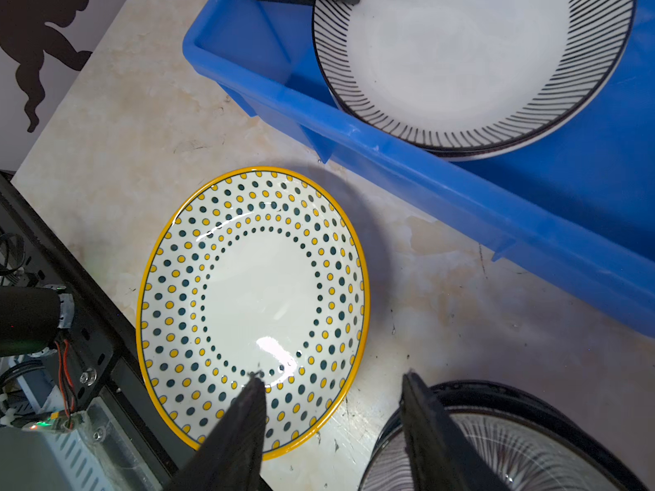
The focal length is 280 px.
**To get to the blue bin at pixel (609, 206), must the black-white geometric plate at pixel (466, 74) move right or left in the picture?**
Right.

**Assuming the gripper stays put, which way should the dotted plate at pixel (254, 304) be moved to align with it? Answer left or right.**
Right.

**To place the dotted plate at pixel (254, 304) at the blue bin at pixel (609, 206), would a person move it down or up in the picture?**
Up.

**The black-white geometric plate at pixel (466, 74) doesn't move. Which direction in the frame, up or down, does the dotted plate at pixel (254, 304) have to travel to reach it?**
Up.

